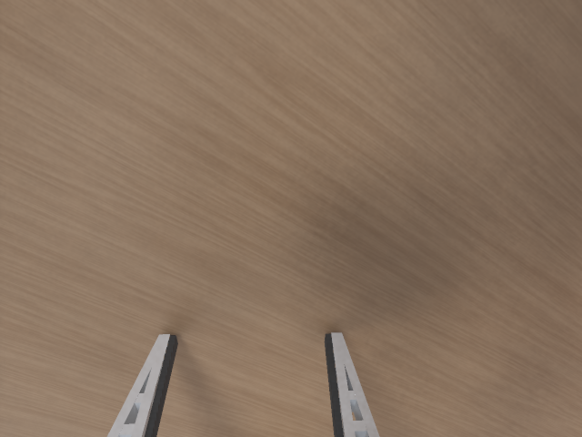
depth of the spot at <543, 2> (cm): 8.1
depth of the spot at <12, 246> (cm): 11.5
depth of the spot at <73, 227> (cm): 11.2
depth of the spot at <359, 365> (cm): 15.6
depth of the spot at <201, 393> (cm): 16.5
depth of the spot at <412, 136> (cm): 9.8
